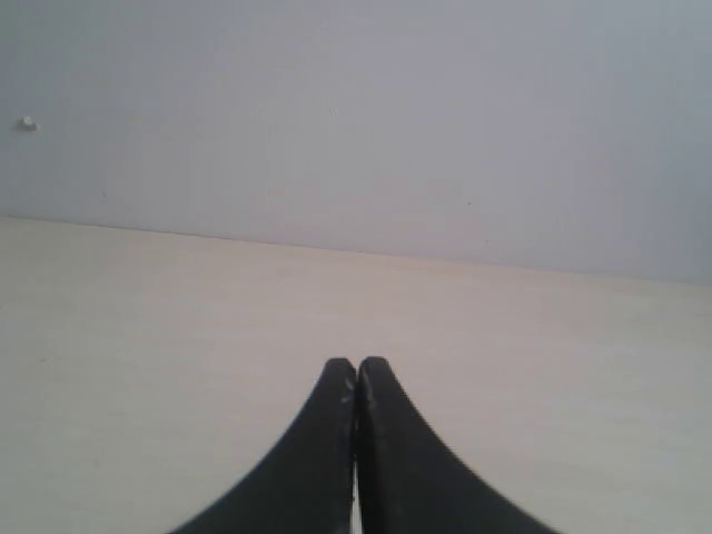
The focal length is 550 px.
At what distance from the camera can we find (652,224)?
26.39 inches

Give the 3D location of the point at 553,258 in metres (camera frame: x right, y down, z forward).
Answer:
(0.252, 0.016, 0.698)

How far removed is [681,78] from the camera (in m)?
0.60

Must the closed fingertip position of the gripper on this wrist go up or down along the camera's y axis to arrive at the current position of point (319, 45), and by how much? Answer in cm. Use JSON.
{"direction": "up", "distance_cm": 25.6}

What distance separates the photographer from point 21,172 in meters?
0.71

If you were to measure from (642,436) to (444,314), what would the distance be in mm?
213

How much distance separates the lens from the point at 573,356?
1.756 ft

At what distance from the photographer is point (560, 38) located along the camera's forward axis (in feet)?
1.94

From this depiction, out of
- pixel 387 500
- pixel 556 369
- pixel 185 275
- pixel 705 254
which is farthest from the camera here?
pixel 705 254

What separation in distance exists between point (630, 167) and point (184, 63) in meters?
0.53

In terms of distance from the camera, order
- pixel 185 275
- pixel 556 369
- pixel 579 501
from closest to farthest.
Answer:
1. pixel 579 501
2. pixel 556 369
3. pixel 185 275

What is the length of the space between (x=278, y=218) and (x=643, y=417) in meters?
0.45

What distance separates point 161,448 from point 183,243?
1.141 feet

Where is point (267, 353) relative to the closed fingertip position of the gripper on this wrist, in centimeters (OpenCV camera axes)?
(-7.8, 6.5, 37.6)

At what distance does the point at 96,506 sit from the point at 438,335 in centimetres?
32.7

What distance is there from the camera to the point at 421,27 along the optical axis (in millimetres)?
597

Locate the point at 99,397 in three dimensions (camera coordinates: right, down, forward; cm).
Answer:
(-19.7, 11.7, 42.7)

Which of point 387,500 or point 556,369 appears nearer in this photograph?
point 387,500

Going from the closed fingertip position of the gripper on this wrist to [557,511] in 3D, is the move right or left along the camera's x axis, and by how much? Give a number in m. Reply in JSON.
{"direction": "right", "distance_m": 0.135}

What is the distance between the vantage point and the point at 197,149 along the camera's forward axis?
675mm

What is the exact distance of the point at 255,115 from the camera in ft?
2.14

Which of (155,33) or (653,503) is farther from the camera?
(155,33)

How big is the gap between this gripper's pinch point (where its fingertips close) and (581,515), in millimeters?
322

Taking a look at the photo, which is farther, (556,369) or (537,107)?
(537,107)

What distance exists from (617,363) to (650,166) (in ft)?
0.82

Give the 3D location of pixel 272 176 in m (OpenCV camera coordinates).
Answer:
(-0.102, -0.087, 0.681)

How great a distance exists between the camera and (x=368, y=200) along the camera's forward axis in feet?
2.25
